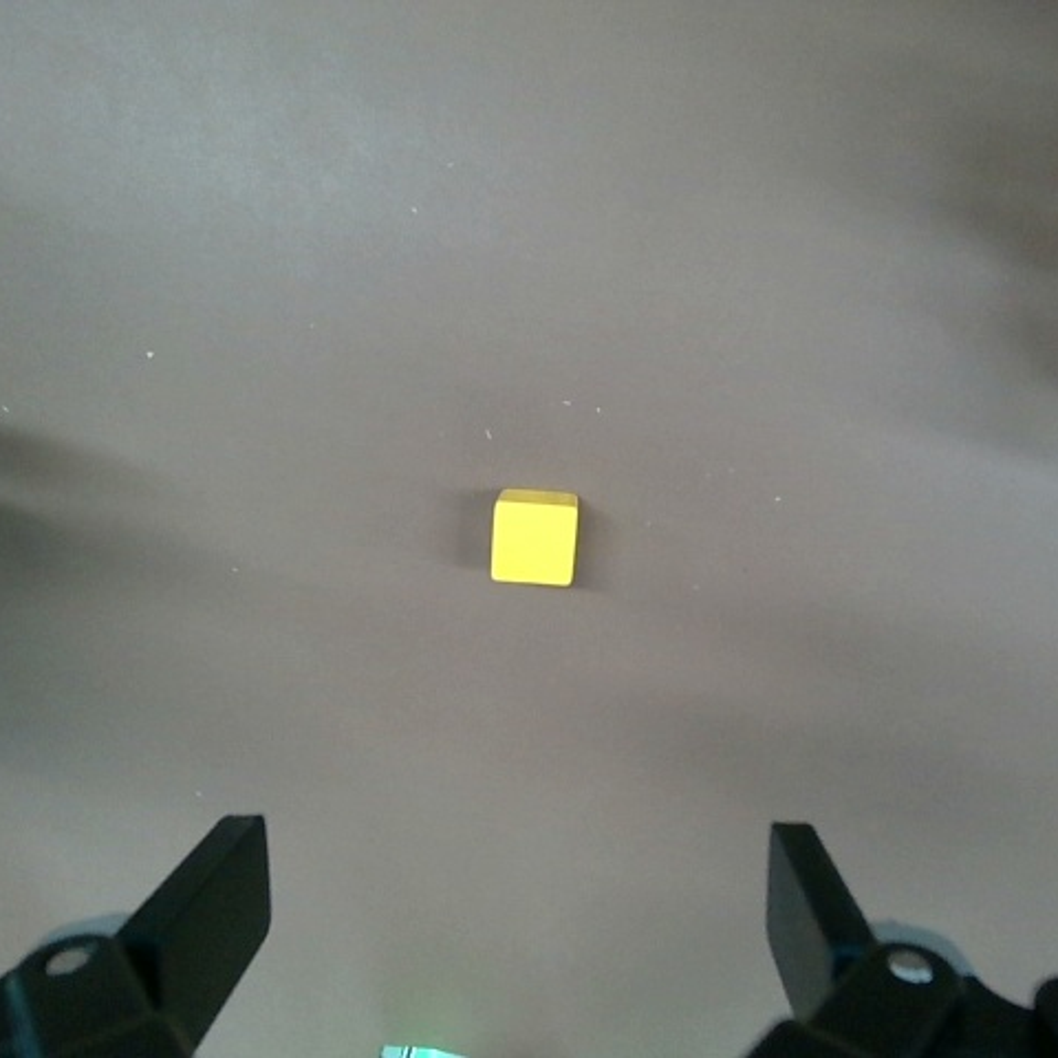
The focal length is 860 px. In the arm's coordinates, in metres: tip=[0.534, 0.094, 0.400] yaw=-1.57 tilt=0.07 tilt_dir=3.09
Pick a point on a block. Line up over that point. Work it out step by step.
Block: pixel (534, 538)
Spot straight below the gripper: (561, 520)
Gap right in the image ≈ -0.016 m
Gap up in the image ≈ -0.011 m
Image right, in the arm's axes = (cos(yaw), sin(yaw)) = (cos(-1.57), sin(-1.57)) = (0.001, -1.000)
Image up, in the arm's axes = (-sin(yaw), cos(yaw)) = (1.000, 0.001)
Move = gap right × image right + gap up × image up = -0.016 × (0.001, -1.000) + (-0.011) × (1.000, 0.001) = (-0.011, 0.016) m
Goal = tip + move = (0.534, 0.094) + (-0.011, 0.016) = (0.523, 0.110) m
Distance to move = √((-0.011)² + 0.016²) = 0.019 m
Already lined up (within 0.02 m)? 0.019 < 0.02, so yes
